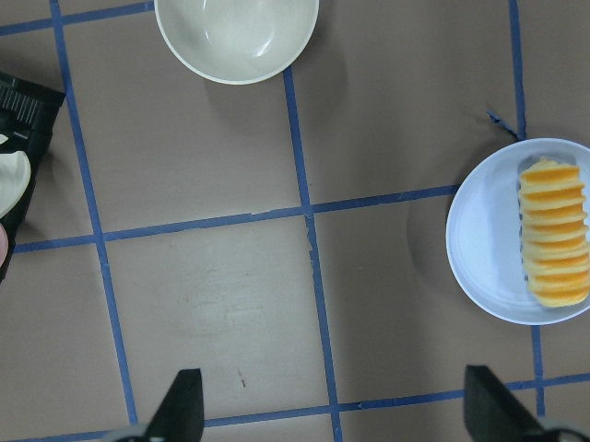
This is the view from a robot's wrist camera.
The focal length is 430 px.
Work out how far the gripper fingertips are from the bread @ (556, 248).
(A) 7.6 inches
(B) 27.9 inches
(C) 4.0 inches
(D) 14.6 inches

(D)

